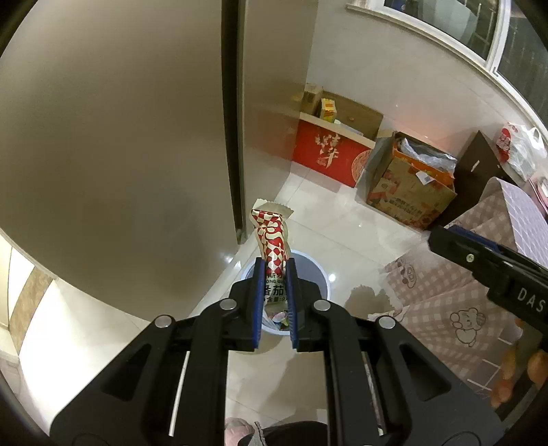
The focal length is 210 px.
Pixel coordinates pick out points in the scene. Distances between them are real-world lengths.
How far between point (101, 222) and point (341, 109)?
1.204m

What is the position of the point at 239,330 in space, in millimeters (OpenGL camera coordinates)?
(-14, -44, -71)

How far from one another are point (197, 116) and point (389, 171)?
892mm

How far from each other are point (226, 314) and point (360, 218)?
107.6 cm

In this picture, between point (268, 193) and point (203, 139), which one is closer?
point (203, 139)

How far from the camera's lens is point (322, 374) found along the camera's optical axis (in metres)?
0.592

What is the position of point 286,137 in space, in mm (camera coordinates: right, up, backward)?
(44, 301, -818)

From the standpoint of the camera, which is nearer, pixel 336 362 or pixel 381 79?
pixel 336 362

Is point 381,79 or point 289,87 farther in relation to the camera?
point 381,79

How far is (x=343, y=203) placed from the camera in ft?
3.586

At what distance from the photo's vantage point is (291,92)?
0.642m

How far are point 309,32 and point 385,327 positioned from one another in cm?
78.3

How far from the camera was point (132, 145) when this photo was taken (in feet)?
0.759

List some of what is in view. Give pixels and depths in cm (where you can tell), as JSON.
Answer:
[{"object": "red-and-white snack wrapper", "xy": [272, 236], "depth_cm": 13.5}, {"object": "tall brown cabinet", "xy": [120, 154], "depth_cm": 21.8}, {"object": "pink checked cloth", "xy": [462, 292]}, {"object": "pale blue trash bin", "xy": [322, 274], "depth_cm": 58.0}, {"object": "red box", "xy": [328, 154], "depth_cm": 109.4}, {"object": "printed cardboard box", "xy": [411, 191], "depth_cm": 90.0}]

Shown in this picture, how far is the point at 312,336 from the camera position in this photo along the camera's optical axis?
0.067 m

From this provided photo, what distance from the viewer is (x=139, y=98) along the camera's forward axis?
202mm

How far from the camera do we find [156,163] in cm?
28.9

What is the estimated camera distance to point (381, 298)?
795mm
